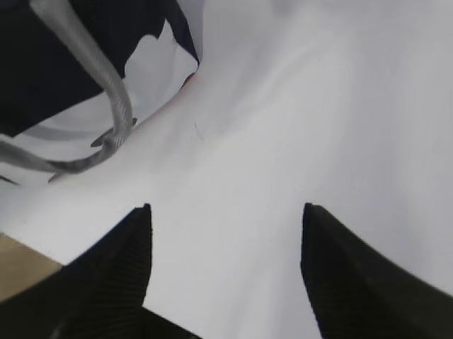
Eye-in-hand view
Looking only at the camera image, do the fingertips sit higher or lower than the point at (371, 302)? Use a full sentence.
In the camera image, the fingertips appear higher than the point at (371, 302).
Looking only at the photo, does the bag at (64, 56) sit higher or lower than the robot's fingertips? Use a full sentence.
In the photo, the bag at (64, 56) appears higher than the robot's fingertips.
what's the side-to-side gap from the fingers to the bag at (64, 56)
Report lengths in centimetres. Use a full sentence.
The lateral offset of the bag at (64, 56) from the gripper fingertips is 10.5 cm left.
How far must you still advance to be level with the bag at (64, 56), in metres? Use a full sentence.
Along the gripper's pointing direction, the bag at (64, 56) lies ahead of the fingertips by 0.148 m.
